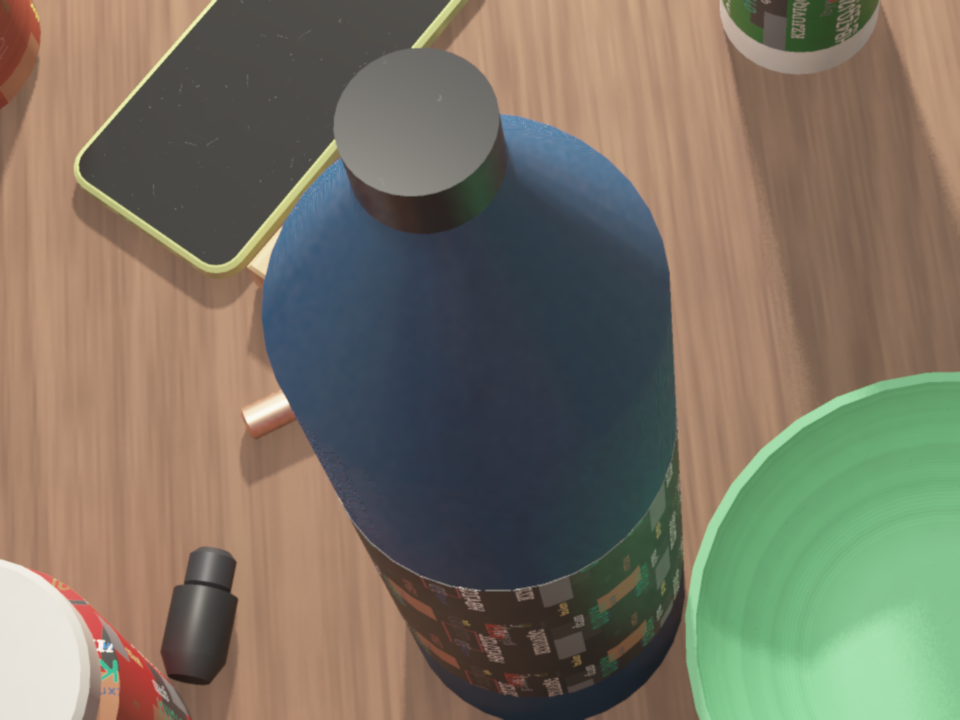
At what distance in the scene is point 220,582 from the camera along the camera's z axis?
66.1cm

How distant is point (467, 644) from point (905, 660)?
154 mm

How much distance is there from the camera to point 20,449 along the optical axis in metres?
0.702

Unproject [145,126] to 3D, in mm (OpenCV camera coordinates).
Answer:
(-116, -81, 733)

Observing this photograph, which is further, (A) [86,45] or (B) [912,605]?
(A) [86,45]

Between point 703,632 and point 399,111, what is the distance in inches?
11.17

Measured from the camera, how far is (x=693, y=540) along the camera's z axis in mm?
667

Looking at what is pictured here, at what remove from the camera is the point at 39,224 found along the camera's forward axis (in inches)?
28.84

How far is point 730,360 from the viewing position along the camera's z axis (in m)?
0.688

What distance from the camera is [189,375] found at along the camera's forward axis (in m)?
0.706

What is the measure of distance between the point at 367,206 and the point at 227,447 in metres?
0.319

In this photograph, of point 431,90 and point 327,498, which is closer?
point 431,90

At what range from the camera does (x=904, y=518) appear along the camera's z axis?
65.6cm

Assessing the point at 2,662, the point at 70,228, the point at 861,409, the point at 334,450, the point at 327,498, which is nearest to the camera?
the point at 334,450

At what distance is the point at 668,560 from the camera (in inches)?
22.56

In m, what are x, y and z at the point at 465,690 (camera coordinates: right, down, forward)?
(-0.004, 0.099, 0.634)

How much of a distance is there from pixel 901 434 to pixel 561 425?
248 millimetres

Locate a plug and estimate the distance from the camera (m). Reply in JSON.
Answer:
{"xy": [201, 618], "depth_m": 0.653}
